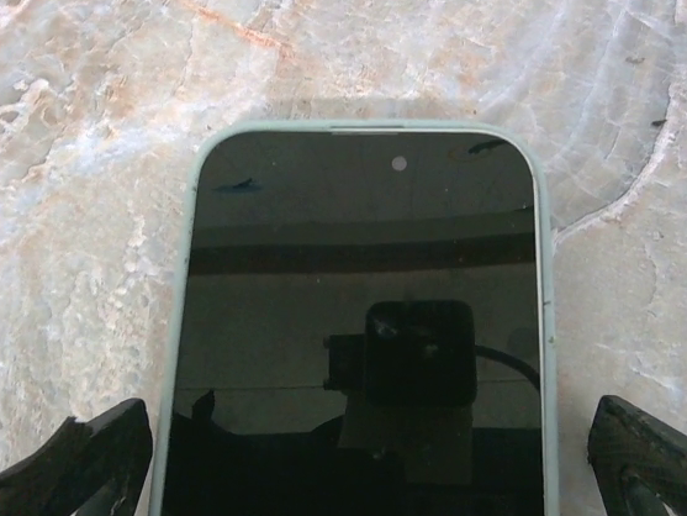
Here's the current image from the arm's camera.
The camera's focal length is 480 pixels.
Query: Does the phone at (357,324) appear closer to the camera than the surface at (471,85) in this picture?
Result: yep
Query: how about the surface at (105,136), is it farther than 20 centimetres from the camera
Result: nope
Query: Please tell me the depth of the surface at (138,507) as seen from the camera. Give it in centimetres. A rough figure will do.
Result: 10
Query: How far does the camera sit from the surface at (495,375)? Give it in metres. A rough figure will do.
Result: 0.09
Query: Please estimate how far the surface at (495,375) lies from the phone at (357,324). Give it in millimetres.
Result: 27
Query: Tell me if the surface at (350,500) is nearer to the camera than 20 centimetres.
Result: yep
